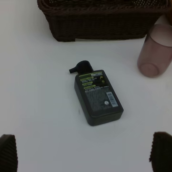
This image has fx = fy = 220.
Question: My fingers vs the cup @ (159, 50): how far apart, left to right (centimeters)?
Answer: Right 15.2 centimeters.

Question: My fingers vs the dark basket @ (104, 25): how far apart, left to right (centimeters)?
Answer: Right 6.1 centimeters.

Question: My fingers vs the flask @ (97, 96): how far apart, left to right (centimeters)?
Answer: Right 3.5 centimeters.

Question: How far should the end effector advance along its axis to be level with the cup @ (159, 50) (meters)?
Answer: 0.302 meters.

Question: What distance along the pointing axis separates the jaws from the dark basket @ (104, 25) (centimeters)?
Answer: 40.9 centimeters.

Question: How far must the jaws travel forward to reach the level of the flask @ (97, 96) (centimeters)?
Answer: 25.5 centimeters.

